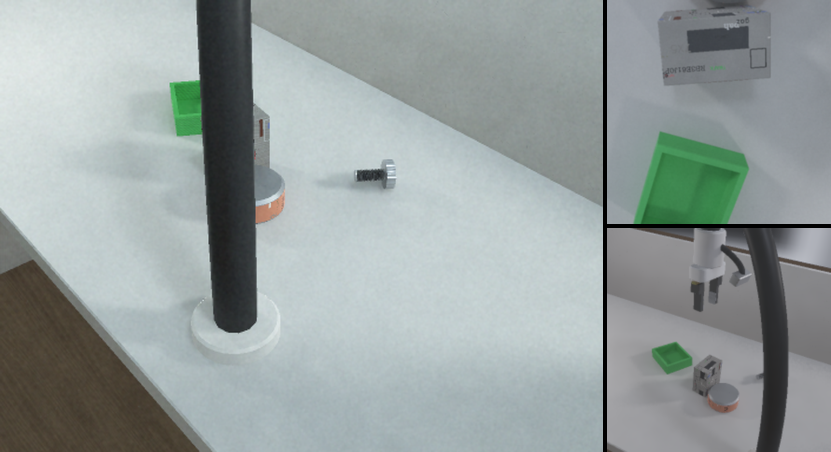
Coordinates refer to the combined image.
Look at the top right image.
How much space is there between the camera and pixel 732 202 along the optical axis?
1.148ft

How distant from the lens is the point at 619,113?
0.342 metres

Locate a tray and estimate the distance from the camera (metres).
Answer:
(688, 192), 0.375 metres

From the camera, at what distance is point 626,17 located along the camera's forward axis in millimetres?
313

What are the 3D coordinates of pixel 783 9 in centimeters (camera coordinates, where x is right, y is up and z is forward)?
(5.7, 9.1, 32.3)

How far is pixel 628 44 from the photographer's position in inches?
12.63

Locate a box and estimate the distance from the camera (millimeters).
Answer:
(715,45), 241 millimeters

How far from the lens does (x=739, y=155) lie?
1.182 ft

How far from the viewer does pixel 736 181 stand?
34.5 centimetres

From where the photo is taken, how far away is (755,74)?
9.88 inches

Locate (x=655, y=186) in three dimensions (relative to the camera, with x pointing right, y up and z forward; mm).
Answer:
(-65, -77, 369)

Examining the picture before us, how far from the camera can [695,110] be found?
0.348m
